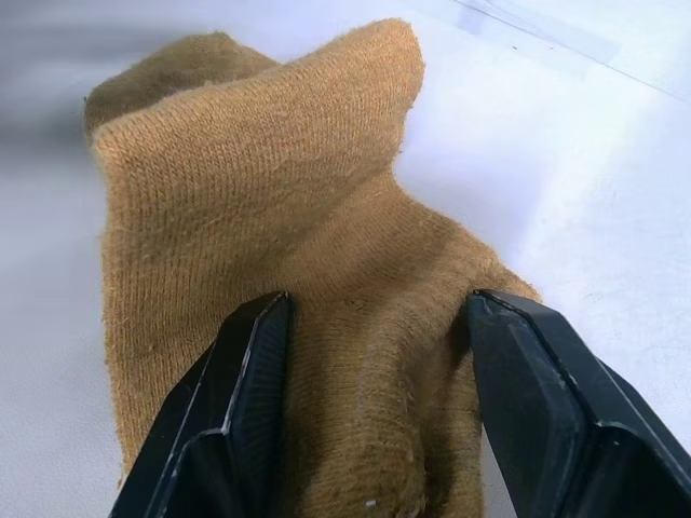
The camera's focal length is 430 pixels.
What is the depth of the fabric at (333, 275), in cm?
9.4
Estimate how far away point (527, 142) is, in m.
0.149
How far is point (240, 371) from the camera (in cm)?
6.7
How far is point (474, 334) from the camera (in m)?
0.089
